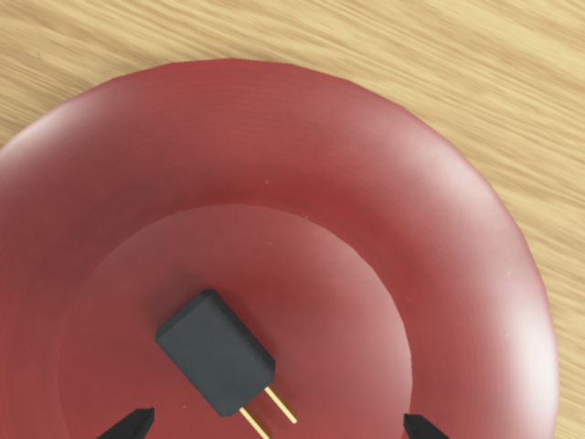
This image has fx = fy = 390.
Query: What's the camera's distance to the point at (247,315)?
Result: Roughly 15.8 centimetres
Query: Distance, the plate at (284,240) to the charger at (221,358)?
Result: Roughly 5.0 centimetres
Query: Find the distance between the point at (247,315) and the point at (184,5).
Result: Roughly 12.8 centimetres
